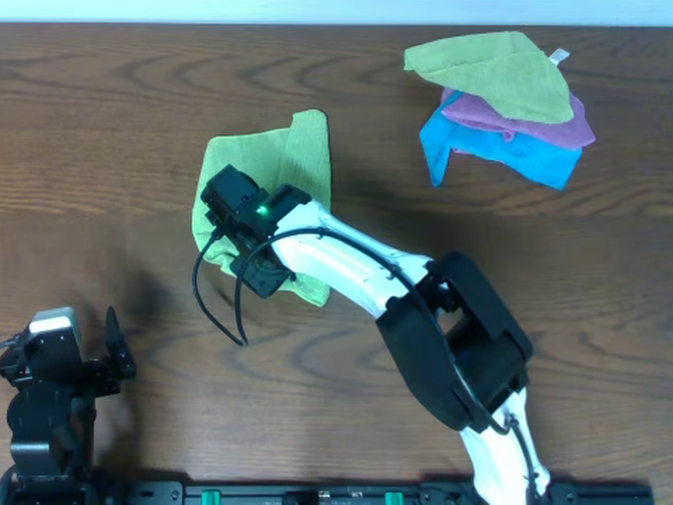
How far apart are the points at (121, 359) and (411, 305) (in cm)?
37.5
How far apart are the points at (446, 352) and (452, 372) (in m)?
0.02
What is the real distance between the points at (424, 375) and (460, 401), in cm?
3.8
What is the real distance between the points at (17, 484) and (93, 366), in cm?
13.5
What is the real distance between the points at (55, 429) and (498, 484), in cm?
42.3
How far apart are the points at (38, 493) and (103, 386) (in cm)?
13.5
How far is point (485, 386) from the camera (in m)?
0.51
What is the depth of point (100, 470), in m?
0.70
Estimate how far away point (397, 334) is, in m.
0.48
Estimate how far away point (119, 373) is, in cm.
74.7
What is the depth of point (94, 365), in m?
0.69
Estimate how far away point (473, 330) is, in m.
0.53
